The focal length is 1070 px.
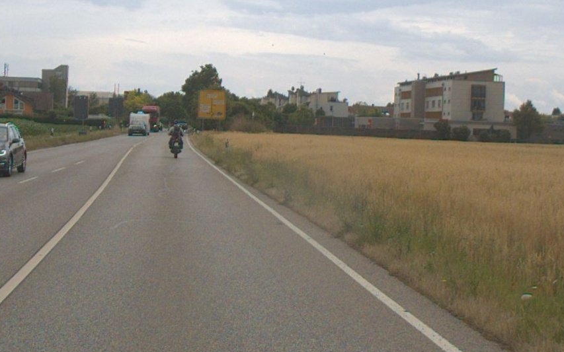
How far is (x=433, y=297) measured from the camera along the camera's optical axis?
10.5 metres

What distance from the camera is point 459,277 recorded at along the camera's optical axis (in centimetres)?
1117

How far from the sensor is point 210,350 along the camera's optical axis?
7.59 meters

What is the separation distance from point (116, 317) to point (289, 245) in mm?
6180

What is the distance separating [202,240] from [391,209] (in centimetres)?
348

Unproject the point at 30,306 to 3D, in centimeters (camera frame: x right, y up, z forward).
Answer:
(-215, -107, 903)

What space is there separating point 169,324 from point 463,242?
16.9 feet

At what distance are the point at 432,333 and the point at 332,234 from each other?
7.55 m

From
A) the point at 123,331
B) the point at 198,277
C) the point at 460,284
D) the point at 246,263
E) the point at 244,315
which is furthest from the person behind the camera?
the point at 246,263

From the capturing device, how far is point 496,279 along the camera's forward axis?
1051 cm

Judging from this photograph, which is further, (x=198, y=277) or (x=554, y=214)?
(x=554, y=214)

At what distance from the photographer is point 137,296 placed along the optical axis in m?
9.89

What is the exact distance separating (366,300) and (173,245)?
465 cm

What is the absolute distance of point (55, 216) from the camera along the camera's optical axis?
18.0 m

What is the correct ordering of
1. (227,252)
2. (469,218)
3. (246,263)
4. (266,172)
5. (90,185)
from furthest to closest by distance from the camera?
(266,172), (90,185), (469,218), (227,252), (246,263)

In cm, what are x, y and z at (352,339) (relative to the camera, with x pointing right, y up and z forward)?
(53, -117, 823)

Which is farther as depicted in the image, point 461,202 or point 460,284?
point 461,202

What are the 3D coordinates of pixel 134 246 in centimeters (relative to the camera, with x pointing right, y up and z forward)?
(-195, -89, 1409)

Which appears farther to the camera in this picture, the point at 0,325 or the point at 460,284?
the point at 460,284

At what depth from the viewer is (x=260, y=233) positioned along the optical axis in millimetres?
16480

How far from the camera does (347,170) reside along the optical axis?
26.9 m

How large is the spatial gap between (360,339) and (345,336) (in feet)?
0.41

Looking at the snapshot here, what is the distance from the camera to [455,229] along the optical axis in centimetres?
1390
